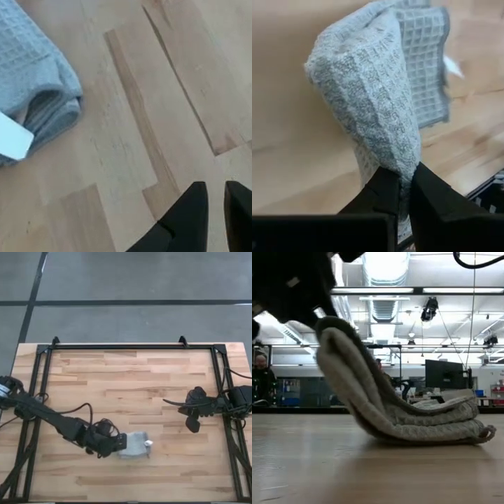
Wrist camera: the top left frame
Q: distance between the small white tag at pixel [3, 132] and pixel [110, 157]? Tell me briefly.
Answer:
3.2 inches or so.
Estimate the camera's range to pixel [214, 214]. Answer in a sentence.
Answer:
It's 8.0 inches away.
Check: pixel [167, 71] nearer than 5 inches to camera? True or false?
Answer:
False.
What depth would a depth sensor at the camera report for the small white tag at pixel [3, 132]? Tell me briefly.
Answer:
10.3 inches.
